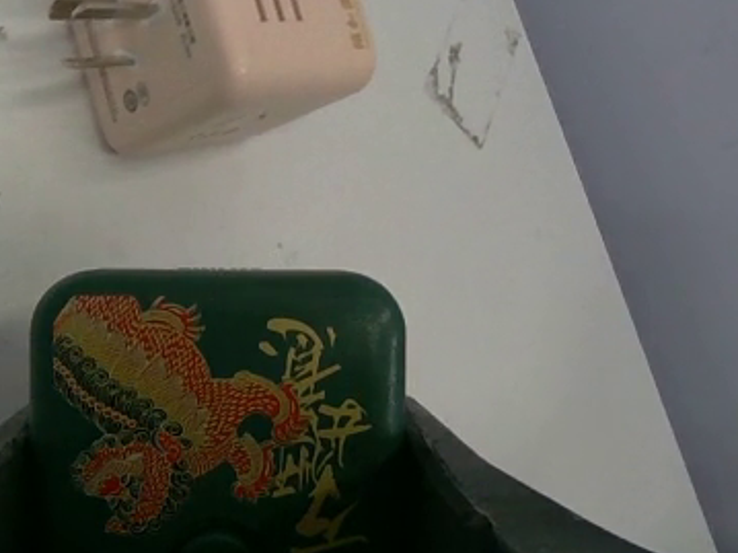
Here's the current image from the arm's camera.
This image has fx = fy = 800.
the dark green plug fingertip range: 1.5 inches.
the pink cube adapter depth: 7.0 inches.
